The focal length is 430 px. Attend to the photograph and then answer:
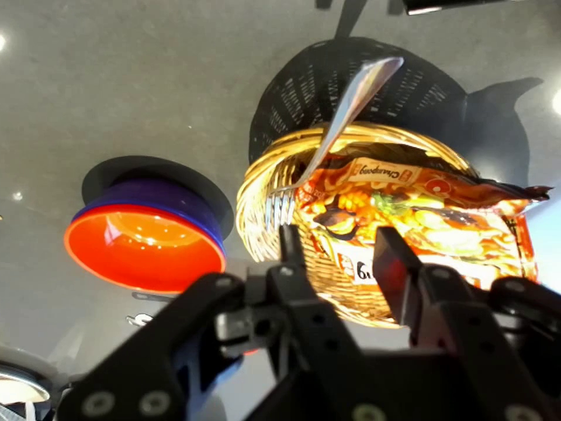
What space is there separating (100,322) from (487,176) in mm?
558

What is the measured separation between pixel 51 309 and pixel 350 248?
0.496 meters

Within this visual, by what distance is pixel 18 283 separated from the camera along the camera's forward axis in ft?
1.824

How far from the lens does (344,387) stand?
0.075 meters

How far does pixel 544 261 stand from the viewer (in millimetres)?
420

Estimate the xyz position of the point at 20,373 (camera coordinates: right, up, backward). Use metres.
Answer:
(-0.511, -0.322, -0.824)

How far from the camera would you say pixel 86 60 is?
28.9 cm

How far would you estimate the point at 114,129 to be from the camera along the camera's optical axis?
337 mm

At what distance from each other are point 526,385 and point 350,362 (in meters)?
0.030

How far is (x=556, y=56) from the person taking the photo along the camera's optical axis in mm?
266

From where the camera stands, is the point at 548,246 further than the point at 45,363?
No

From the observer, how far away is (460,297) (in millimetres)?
117

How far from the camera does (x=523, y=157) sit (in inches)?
12.94

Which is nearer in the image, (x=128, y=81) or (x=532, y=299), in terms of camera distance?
(x=532, y=299)

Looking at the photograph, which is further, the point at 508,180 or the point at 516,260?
the point at 508,180

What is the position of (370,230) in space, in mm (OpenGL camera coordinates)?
(61, -14, -293)

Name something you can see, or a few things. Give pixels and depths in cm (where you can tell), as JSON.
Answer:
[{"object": "fork", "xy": [343, 117]}, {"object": "woven basket", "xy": [253, 211], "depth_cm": 29.7}, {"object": "food packet", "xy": [414, 218], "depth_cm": 26.5}, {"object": "red bowl", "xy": [145, 252], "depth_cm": 42.5}]

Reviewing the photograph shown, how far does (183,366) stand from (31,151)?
1.124ft
